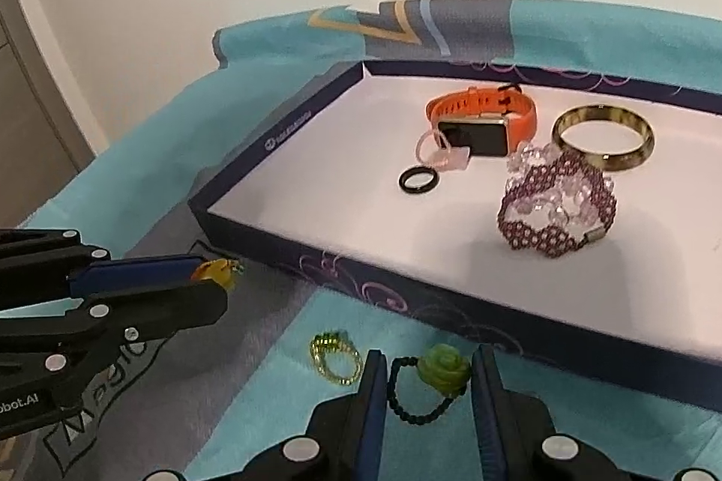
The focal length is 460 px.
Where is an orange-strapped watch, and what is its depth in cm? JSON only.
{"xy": [488, 122], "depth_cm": 24.7}
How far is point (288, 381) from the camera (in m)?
0.183
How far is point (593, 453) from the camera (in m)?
0.074
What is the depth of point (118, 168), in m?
0.385
